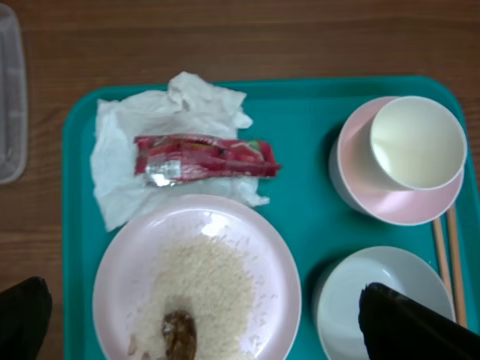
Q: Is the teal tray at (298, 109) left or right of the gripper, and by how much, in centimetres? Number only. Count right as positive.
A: 9.7
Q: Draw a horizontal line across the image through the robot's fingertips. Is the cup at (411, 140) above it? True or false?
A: True.
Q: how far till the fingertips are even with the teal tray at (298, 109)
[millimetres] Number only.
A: 273
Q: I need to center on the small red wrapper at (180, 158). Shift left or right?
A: left
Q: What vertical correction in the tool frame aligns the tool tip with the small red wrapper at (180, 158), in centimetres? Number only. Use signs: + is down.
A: 3.8
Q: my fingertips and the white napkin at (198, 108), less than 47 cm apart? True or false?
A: True.
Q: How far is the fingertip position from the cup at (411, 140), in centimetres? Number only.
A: 23.3
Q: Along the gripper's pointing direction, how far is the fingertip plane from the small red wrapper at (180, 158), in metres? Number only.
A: 0.201
